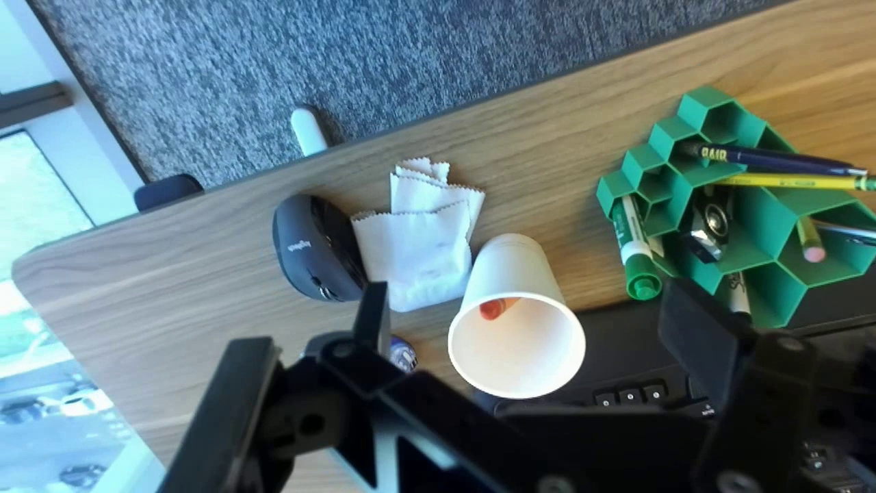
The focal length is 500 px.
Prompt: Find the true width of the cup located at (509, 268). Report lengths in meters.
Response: Probably around 0.085 m.

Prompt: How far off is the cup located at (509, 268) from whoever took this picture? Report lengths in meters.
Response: Maybe 0.347 m.

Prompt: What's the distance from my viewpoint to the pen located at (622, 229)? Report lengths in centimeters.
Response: Around 32.5 cm.

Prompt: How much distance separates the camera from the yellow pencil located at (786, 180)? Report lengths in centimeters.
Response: About 27.7 cm from the camera.

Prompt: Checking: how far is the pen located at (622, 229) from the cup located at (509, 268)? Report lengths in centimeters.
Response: Roughly 7.8 cm.

